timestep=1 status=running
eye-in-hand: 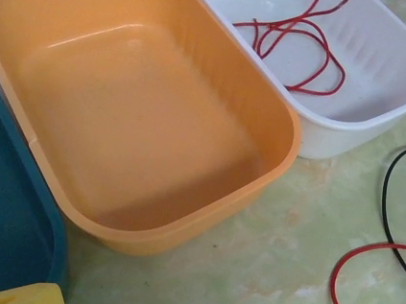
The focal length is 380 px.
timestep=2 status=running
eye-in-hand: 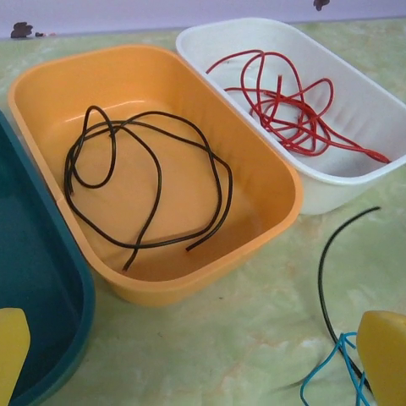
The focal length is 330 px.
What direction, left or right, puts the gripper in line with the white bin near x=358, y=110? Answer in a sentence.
Aligning the TCP with the white bin near x=358, y=110 requires a shift to the right.

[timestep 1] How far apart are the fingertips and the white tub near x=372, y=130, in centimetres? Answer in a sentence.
The gap from the gripper tips to the white tub near x=372, y=130 is around 23.1 cm.

